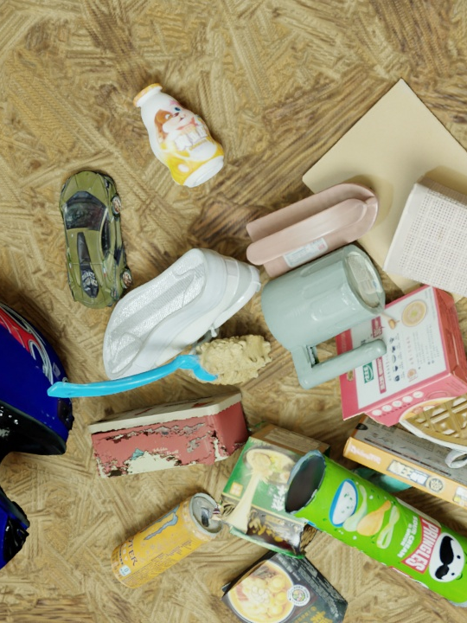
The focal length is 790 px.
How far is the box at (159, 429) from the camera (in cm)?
91.2
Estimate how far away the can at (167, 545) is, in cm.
97.0
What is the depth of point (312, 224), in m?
0.781
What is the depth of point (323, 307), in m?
0.774
